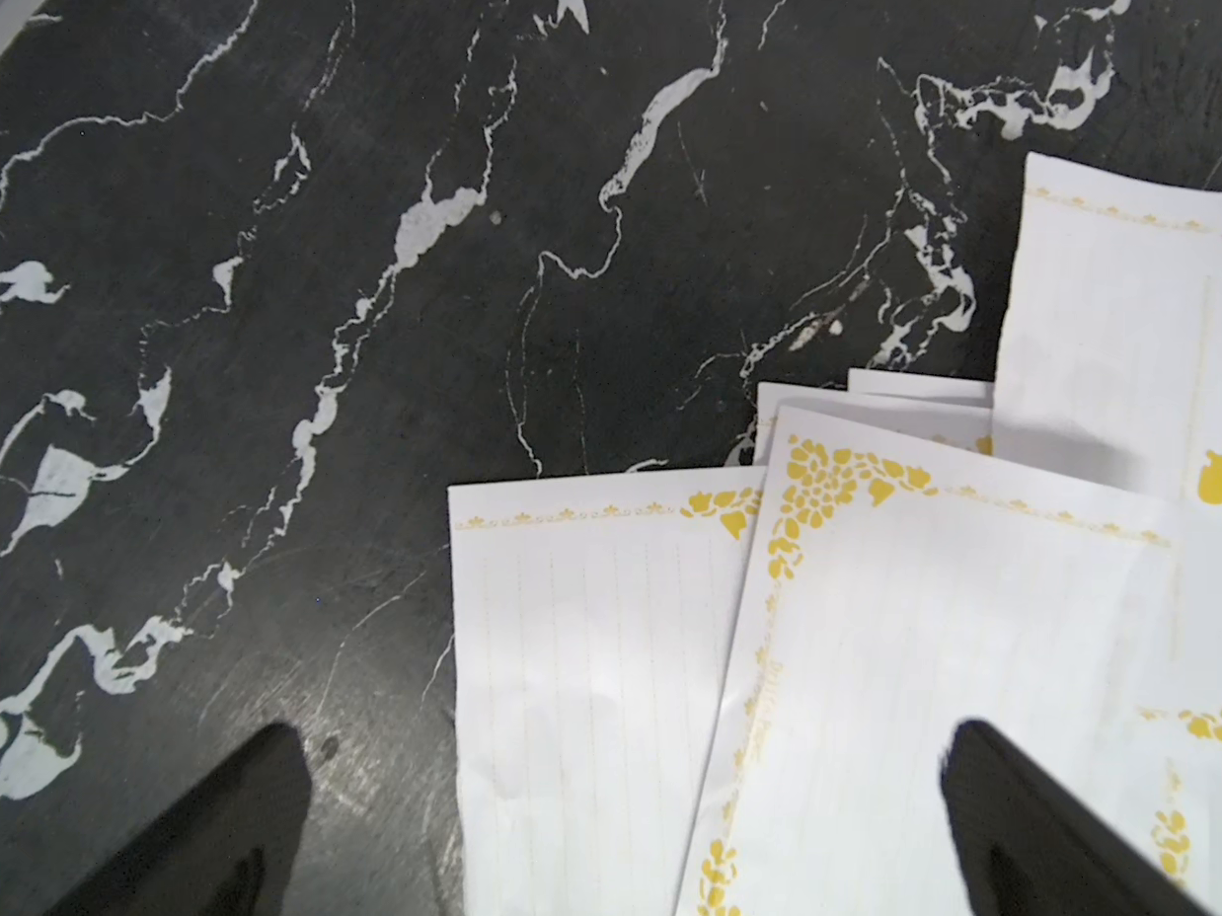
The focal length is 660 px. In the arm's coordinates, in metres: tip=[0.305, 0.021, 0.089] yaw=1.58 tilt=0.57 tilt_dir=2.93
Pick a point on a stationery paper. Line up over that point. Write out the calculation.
Stationery paper: at (599, 568)
Spot straight below the gripper: (587, 619)
Error right in the image ≈ 0.003 m
Error up in the image ≈ 0.012 m
Image right, in the arm's axes = (cos(yaw), sin(yaw)) = (cos(1.58), sin(1.58)) = (-0.009, 1.000)
Image up, in the arm's axes = (-sin(yaw), cos(yaw)) = (-1.000, -0.009)
Move = error right * image right + error up * image up = 0.003 * (-0.009, 1.000) + 0.012 * (-1.000, -0.009) = (-0.012, 0.003) m
Target = tip + move = (0.305, 0.021) + (-0.012, 0.003) = (0.293, 0.024) m
Length of the move = sqrt((-0.012)^2 + 0.003^2) = 0.012 m
Lined up before the move (within 0.02 m)? 0.012 < 0.02, so yes
